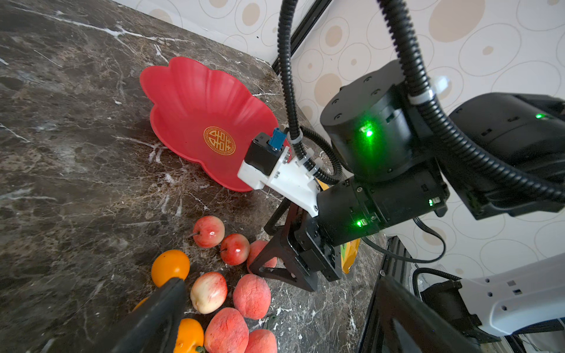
How far is it from the fingertips to the red scalloped fruit bowl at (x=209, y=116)?
Answer: 0.34 m
